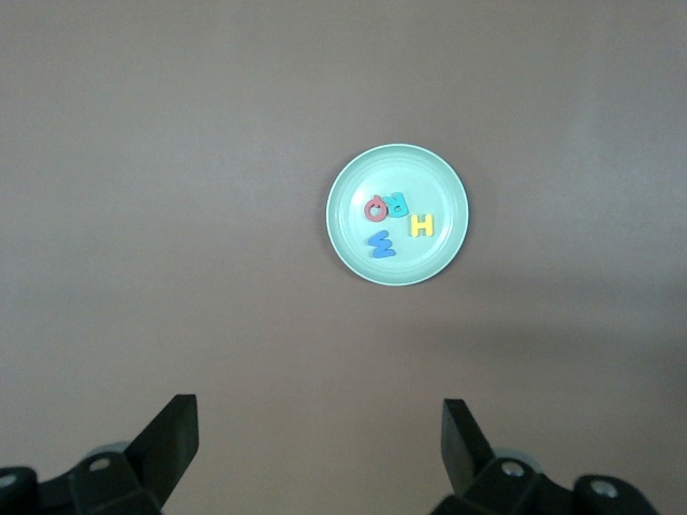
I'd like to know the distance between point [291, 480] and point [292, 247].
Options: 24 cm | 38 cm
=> 38 cm
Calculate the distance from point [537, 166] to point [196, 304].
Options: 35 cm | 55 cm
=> 55 cm
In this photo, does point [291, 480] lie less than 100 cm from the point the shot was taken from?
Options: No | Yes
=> Yes
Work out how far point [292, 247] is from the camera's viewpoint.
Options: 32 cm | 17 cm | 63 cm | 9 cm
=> 63 cm
